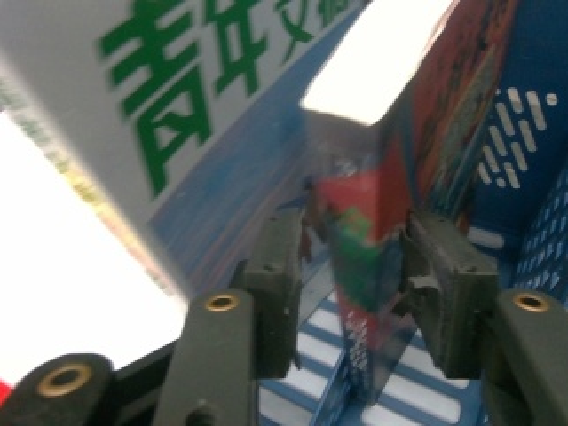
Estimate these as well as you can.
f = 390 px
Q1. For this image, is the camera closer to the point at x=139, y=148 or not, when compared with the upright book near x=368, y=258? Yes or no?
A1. No

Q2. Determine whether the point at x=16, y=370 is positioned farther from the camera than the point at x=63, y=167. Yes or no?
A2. Yes

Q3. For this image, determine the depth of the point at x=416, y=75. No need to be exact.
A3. 75 mm

